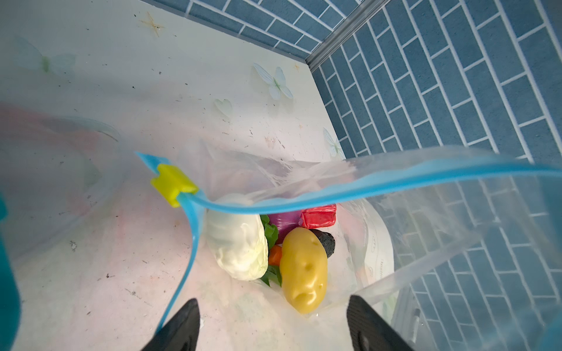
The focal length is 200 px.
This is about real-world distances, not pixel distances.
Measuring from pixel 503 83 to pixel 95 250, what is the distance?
744mm

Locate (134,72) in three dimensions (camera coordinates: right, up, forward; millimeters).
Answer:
(-172, 139, 244)

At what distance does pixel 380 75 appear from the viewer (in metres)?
0.56

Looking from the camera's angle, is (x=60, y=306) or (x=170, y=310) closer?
(x=60, y=306)

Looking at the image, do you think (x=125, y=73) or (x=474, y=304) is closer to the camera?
(x=125, y=73)

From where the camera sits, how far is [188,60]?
0.31 m

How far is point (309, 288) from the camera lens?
210 millimetres

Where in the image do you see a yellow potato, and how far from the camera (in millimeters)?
(303, 270), 214 millimeters

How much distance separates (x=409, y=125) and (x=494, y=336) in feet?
1.93

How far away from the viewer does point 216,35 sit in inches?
14.27

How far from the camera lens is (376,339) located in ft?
0.22

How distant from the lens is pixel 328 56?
62.6cm

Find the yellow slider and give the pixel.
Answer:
(171,184)

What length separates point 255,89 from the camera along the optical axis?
1.305ft

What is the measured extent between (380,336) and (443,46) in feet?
2.14

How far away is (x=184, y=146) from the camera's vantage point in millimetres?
260

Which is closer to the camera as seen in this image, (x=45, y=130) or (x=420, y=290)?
(x=45, y=130)

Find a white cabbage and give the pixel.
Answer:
[237,243]

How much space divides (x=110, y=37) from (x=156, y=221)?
21.6 cm

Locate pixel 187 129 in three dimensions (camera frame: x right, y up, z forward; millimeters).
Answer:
(-119, 79, 270)
